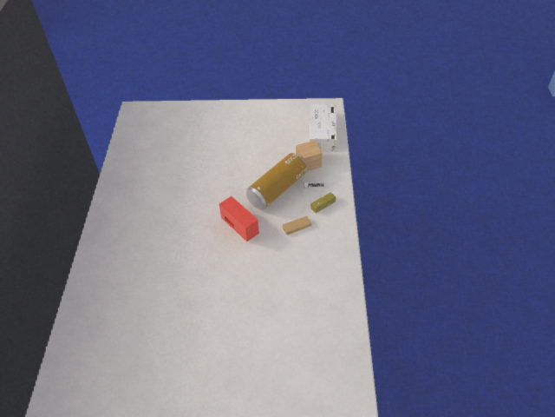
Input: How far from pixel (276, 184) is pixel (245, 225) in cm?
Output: 11.3
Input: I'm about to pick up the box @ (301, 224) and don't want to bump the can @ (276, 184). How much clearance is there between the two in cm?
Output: 4.9
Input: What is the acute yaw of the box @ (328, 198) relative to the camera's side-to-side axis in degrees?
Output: 35
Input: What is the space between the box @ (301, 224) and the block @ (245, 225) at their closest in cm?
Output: 4.6
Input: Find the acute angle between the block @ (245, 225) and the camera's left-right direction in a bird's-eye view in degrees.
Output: 49
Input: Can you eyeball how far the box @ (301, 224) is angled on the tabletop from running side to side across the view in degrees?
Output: 24
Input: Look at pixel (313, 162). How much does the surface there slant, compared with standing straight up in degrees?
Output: 0
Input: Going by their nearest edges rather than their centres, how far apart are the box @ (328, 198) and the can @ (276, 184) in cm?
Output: 5.9
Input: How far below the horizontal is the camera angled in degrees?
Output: 49
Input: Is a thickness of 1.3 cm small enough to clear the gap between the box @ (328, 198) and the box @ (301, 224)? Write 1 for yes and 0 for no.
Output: 1
